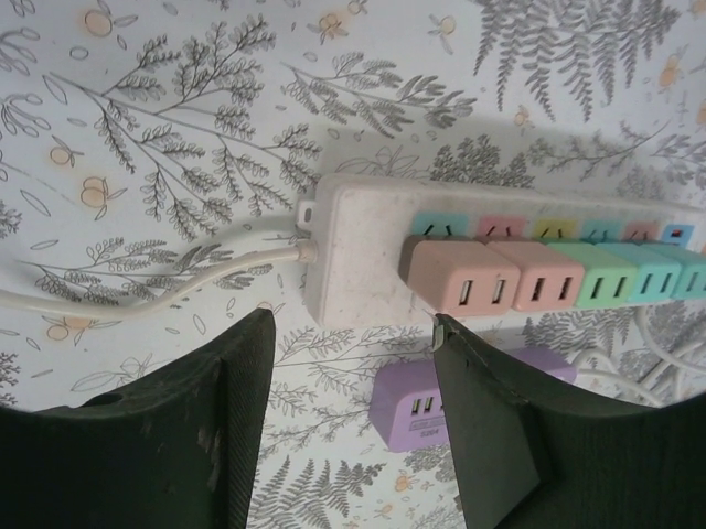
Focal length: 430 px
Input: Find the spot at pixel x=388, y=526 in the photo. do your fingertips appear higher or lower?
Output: higher
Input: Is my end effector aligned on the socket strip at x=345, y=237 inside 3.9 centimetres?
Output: yes
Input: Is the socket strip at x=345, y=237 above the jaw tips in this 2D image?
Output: yes
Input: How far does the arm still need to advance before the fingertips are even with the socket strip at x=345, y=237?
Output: 6.3 centimetres
